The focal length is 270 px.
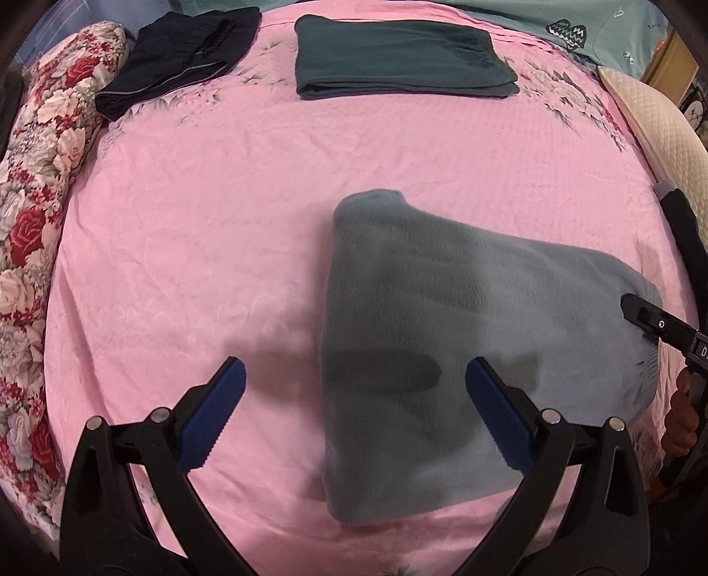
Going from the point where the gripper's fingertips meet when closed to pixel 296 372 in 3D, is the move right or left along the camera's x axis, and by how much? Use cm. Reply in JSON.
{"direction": "left", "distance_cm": 3.3}

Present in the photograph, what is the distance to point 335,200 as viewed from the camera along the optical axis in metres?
0.191

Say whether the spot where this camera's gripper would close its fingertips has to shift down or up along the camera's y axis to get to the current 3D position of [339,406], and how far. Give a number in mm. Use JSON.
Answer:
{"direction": "down", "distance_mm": 27}

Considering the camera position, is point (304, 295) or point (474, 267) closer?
point (474, 267)

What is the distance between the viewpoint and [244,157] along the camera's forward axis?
8.12 inches

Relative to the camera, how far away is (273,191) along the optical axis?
19.5cm

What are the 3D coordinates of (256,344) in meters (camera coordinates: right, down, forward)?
(-0.060, 0.038, 0.157)

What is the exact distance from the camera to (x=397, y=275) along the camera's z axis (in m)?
0.140

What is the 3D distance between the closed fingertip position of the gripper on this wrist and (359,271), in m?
0.043

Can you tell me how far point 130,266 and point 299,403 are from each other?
183 millimetres

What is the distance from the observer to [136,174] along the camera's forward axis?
207 millimetres

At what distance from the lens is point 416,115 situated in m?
0.223

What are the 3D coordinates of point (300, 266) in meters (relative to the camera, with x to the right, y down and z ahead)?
(-0.035, -0.010, 0.175)

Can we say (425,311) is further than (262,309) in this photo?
No

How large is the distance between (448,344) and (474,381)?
2.9 cm

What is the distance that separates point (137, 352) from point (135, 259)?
0.080 m

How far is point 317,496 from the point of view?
0.123 meters

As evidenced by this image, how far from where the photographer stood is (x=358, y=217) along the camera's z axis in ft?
0.507

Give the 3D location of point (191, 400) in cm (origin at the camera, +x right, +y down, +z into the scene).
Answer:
(-5.7, 4.2, 7.7)

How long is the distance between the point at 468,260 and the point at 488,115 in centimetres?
20.7

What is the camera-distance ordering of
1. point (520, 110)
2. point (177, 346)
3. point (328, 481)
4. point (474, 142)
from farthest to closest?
1. point (520, 110)
2. point (474, 142)
3. point (177, 346)
4. point (328, 481)

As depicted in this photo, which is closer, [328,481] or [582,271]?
[328,481]

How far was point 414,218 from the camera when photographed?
0.493 ft

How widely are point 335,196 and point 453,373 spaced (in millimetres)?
143

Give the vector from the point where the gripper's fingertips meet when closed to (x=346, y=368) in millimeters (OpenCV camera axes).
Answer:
(-3, 8, 0)

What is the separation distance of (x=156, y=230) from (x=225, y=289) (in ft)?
0.321

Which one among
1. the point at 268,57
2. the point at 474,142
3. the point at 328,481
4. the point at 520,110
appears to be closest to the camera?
the point at 328,481
